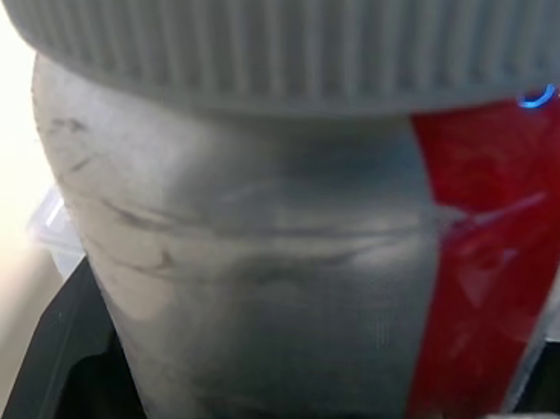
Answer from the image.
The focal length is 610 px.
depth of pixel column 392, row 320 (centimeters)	6.2
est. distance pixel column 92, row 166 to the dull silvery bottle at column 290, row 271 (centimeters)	2.3
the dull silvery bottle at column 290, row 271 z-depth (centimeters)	5.8
